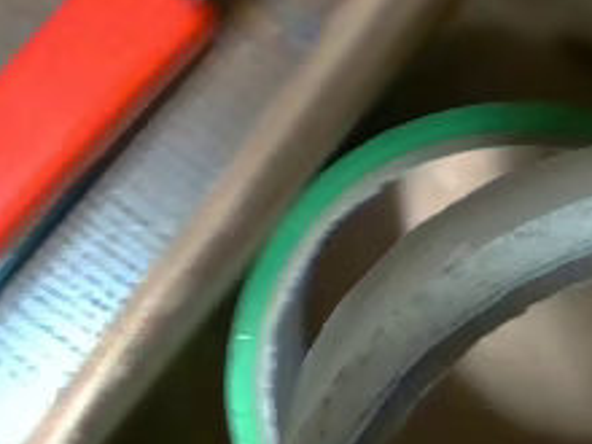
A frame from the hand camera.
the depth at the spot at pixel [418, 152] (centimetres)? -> around 13.9 cm
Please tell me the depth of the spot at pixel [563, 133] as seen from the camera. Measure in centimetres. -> around 13.9 cm
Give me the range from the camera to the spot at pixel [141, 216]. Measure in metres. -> around 0.189 m
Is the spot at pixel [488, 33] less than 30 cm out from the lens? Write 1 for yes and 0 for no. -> 1
